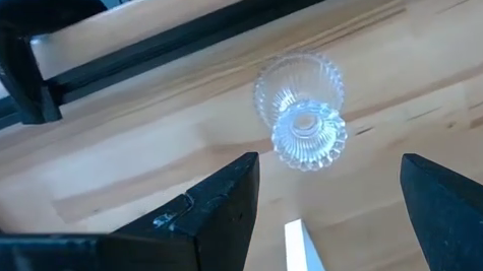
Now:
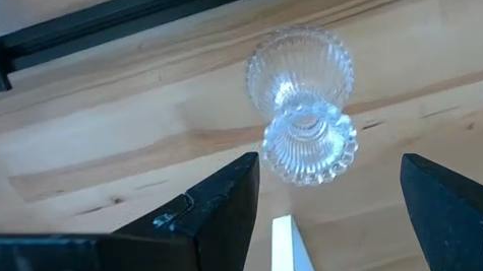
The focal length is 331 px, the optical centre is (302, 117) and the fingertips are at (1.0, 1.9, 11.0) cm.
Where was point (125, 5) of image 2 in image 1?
[153, 44]
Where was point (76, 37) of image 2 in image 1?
[114, 72]
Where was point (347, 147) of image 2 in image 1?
[339, 136]
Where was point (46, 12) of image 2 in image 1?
[90, 54]
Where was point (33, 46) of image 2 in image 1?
[79, 82]
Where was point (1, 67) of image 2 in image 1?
[55, 100]
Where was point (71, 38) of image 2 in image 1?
[110, 73]
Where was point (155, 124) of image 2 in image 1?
[178, 142]
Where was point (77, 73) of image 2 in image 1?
[113, 103]
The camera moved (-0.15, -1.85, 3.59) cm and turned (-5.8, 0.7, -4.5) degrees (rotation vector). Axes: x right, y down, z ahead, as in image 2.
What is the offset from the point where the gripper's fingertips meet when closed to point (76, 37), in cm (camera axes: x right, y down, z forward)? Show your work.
In image 1: (114, 72)
Lens distortion: small
With the camera's turn undone = (114, 72) rotated by (5.8, -0.7, 4.5) degrees = (110, 22)
Disparity in x = 110 - 76 = 34 px
Pixels from centre = 110 - 302 = -192 px
Depth = (focal length * move right - pixels from centre * move ahead) / disparity = (331 * (-0.15) - (-192) * 3.59) / 34 = (-49.65 - (-689.28)) / 34 = 639.63 / 34 = 18.8 cm
Right of the camera ≈ -13.0 cm
Down from the camera ≈ -4.7 cm
From the fingertips = (right, down, depth) - fingertips = (-13.0, -4.7, 18.8) - (1.0, 1.9, 11.0) = (-14.0, -6.6, 7.8) cm
Between the fingers? no
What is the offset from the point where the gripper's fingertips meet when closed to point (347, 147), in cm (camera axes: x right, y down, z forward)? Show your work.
In image 1: (339, 136)
Lens distortion: small
With the camera's turn undone = (339, 136) rotated by (5.8, -0.7, 4.5) degrees = (335, 105)
Disparity in y = 105 - 147 = -42 px
Pixels from centre = 105 - 117 = -12 px
Depth = (focal length * move down - pixels from centre * move ahead) / disparity = (331 * (-1.85) - (-12) * 3.59) / (-42) = (-612.35 - (-43.08)) / (-42) = -569.27 / (-42) = 13.6 cm
Right of the camera = (x - centre x) * depth / focal length = (347 - 302) * 13.6 / 331 = 1.8 cm
Down from the camera = (y - centre y) * depth / focal length = (147 - 117) * 13.6 / 331 = 1.2 cm
From the fingertips = (right, down, depth) - fingertips = (1.8, 1.2, 13.6) - (1.0, 1.9, 11.0) = (0.8, -0.7, 2.6) cm
Between the fingers? no
